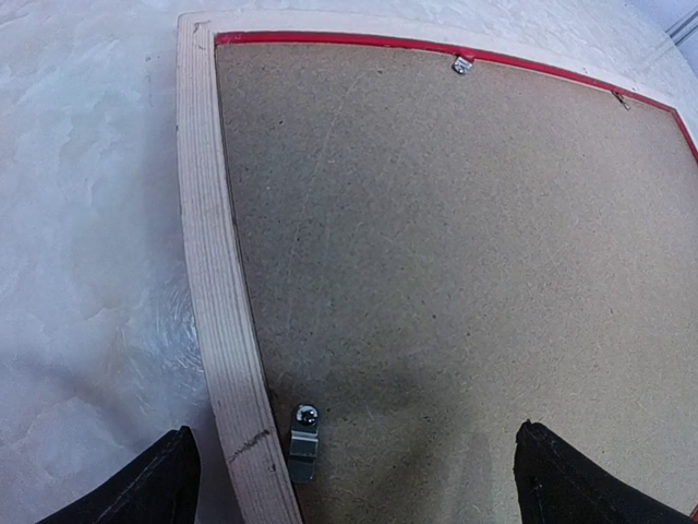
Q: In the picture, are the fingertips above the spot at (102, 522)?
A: Yes.
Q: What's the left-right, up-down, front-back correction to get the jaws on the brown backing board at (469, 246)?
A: Right: 0.046 meters; up: 0.028 meters; forward: 0.072 meters.
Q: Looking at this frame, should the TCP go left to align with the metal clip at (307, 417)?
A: Yes.
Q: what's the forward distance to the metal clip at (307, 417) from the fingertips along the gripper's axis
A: 0.016 meters.
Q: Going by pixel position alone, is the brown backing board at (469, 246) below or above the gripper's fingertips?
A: Above.
